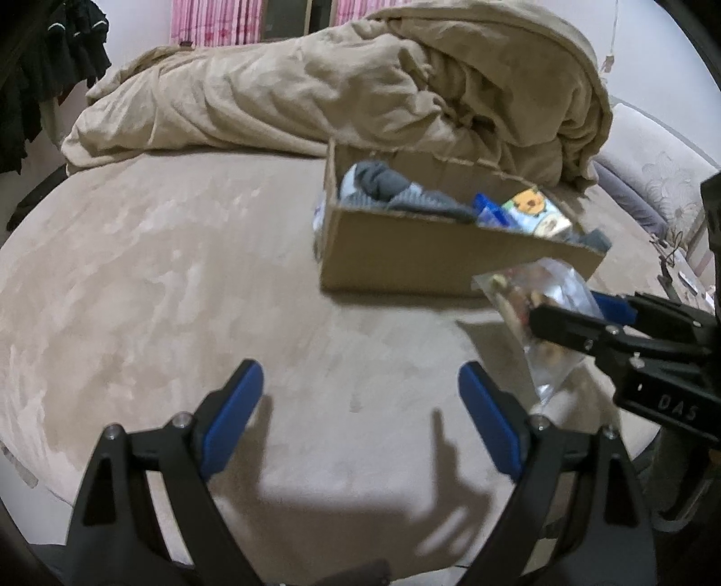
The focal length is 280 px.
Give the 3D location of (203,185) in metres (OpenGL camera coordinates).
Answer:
(-0.190, 0.130, -0.283)

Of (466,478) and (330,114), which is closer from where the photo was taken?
(466,478)

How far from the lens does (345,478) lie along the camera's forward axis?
11.6 centimetres

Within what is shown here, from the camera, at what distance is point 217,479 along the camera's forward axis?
102 mm

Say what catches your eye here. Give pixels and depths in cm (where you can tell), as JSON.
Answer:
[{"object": "bag", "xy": [517, 302], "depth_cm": 13.9}, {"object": "pillow", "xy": [649, 180]}, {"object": "bunched beige duvet", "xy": [361, 90], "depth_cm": 30.5}]

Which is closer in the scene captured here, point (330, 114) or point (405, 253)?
point (405, 253)

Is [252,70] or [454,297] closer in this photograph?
[454,297]

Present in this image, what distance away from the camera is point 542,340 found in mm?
126

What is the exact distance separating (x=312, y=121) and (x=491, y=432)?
0.40m

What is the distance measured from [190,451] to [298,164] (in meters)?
0.35

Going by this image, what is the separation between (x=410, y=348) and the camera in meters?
0.17

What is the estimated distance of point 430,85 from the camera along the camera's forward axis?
1.145ft

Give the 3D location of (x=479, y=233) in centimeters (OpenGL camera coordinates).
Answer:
(7.2, 3.5, -15.2)

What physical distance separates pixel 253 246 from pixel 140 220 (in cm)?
15.7

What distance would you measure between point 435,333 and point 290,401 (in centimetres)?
10.2

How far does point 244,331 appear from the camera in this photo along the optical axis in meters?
0.16

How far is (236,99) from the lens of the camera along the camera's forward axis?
1.035 ft

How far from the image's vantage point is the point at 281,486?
0.353 ft
